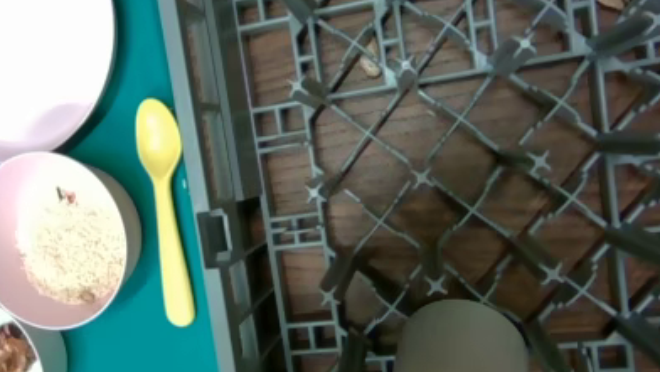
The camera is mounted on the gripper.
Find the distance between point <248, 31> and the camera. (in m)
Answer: 0.35 m
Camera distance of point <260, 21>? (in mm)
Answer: 345 mm
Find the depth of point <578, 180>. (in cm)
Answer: 33 cm
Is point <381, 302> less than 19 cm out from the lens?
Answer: no
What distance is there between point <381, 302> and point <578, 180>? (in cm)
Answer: 14 cm
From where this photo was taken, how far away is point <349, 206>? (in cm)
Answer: 36 cm
